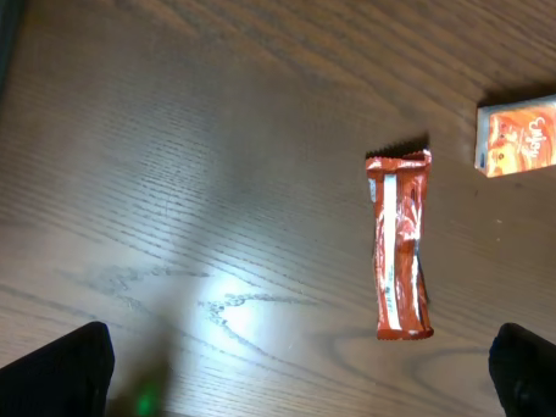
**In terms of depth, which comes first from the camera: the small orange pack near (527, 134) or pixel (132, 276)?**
In this photo, of the small orange pack near (527, 134) and pixel (132, 276), the one closer to the camera is the small orange pack near (527, 134).

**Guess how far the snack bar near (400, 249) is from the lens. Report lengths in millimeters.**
In camera coordinates, the snack bar near (400, 249) has a depth of 333 millimeters.

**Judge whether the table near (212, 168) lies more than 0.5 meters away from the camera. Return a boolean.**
false

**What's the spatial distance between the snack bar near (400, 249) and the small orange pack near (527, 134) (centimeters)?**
Measured in 3D, the distance from the snack bar near (400, 249) to the small orange pack near (527, 134) is 13.2 centimeters.

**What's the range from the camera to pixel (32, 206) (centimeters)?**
Seen from the camera, pixel (32, 206) lies at a depth of 32.2 centimeters.

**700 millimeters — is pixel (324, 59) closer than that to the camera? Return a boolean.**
true

